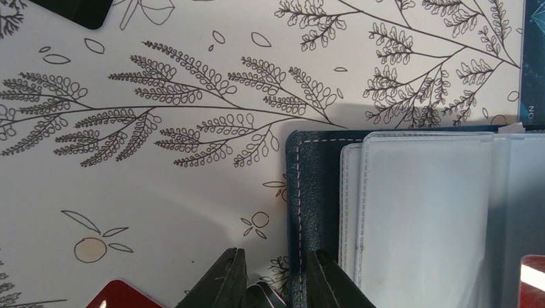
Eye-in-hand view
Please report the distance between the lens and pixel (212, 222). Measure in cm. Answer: 9.6 centimeters
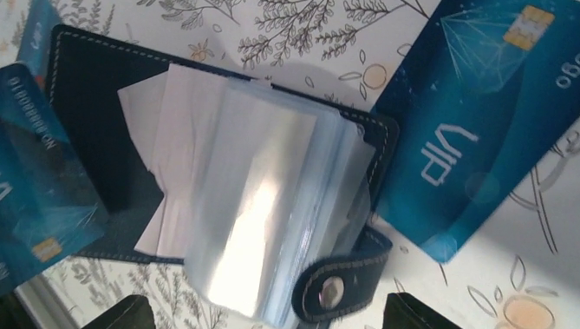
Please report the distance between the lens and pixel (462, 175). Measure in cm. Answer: 12.7 centimeters
